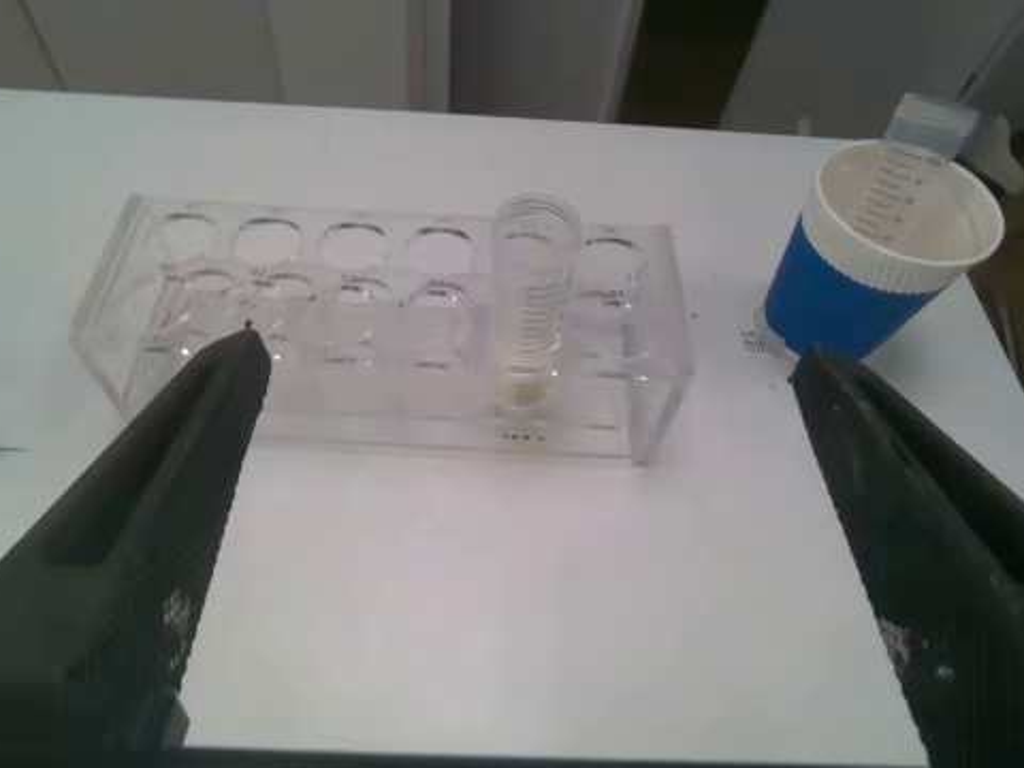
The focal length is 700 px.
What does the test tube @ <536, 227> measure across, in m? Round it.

Maybe 0.03 m.

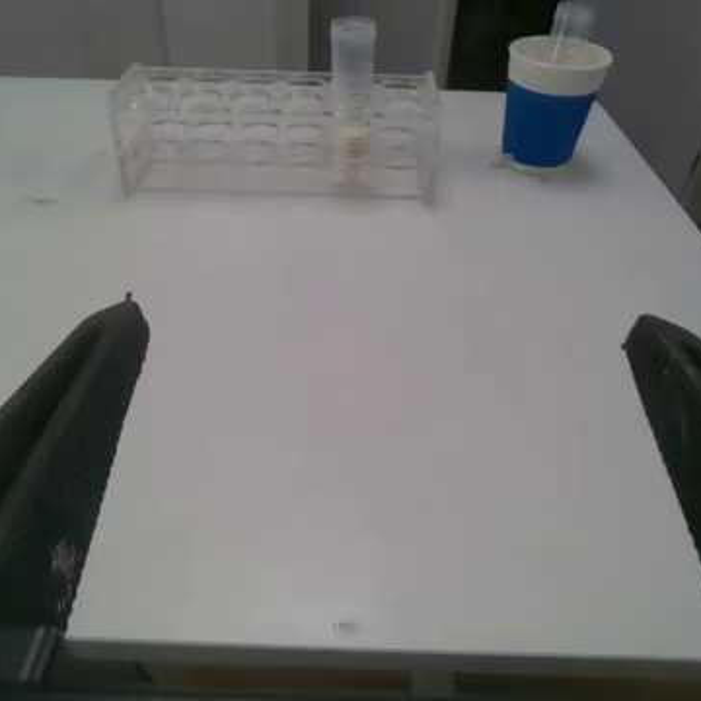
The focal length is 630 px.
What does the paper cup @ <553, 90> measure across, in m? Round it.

Maybe 0.06 m.

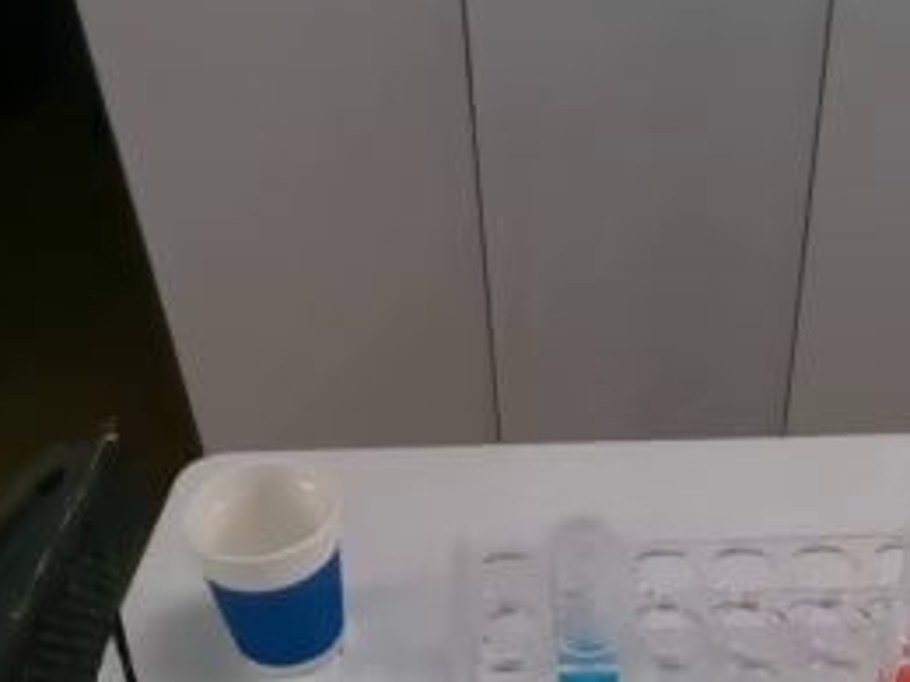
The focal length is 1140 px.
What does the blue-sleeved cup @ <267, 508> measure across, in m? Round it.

Maybe 0.06 m.

